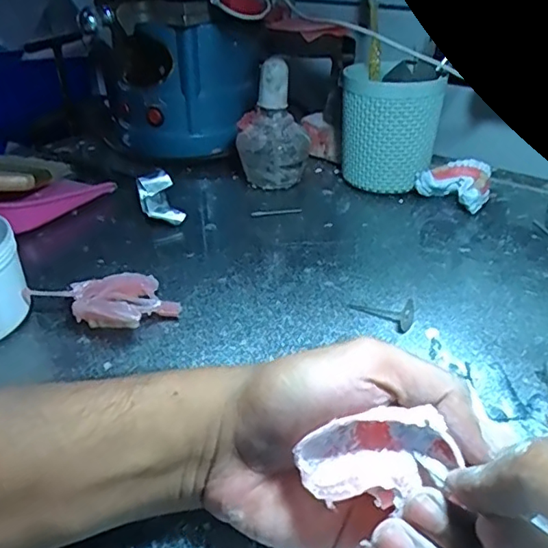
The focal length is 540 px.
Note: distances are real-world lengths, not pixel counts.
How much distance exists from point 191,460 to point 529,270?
316 millimetres

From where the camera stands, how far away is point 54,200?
496 mm

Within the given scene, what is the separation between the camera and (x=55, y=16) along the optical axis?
933 millimetres

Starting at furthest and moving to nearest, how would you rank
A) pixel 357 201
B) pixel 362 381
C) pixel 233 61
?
pixel 233 61, pixel 357 201, pixel 362 381

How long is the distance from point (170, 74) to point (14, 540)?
1.545ft

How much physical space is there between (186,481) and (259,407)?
0.048 meters

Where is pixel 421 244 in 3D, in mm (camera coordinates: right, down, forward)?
(123, -25, 451)

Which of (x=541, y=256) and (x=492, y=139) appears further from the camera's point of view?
(x=492, y=139)

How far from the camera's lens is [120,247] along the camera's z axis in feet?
1.509

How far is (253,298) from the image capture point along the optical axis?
1.275 feet

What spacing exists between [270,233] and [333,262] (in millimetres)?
69

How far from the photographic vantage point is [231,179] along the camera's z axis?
57.3 cm

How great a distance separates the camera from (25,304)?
1.196 ft

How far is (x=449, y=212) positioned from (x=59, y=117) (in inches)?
19.67

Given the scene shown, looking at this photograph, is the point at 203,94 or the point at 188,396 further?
the point at 203,94

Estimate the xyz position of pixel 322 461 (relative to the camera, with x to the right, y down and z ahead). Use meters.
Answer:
(0.018, 0.070, 0.204)

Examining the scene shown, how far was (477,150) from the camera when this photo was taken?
600 millimetres

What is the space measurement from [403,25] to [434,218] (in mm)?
253

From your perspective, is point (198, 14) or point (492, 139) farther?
point (492, 139)

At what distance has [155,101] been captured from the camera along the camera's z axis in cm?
58.7

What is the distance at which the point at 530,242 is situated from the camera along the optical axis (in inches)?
17.86

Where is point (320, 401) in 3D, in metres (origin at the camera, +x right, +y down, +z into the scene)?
(0.017, 0.046, 0.196)

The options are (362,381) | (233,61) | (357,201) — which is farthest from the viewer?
(233,61)
